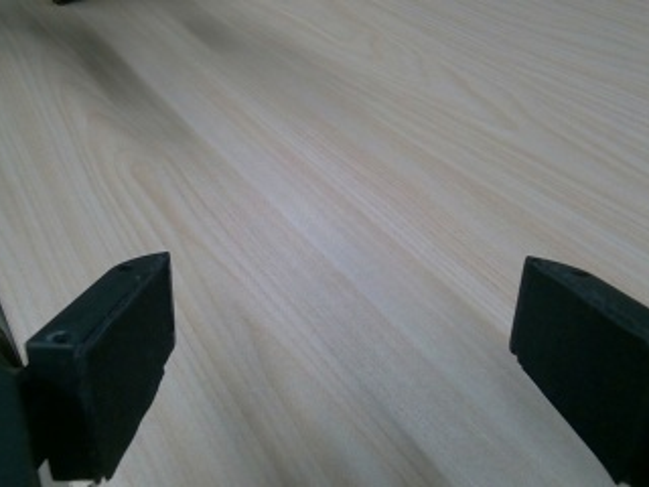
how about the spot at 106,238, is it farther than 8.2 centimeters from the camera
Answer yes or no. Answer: Yes
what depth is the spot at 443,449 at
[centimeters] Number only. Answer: 12.8
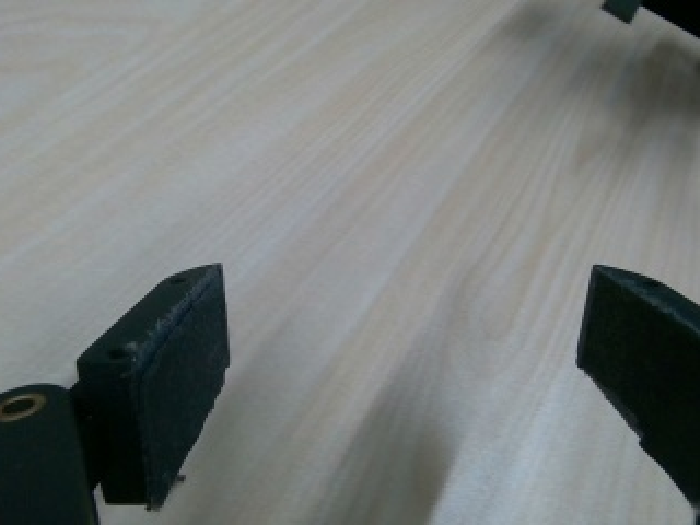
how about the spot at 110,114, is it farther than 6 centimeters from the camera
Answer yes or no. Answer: Yes
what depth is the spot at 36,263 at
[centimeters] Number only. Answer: 12.3
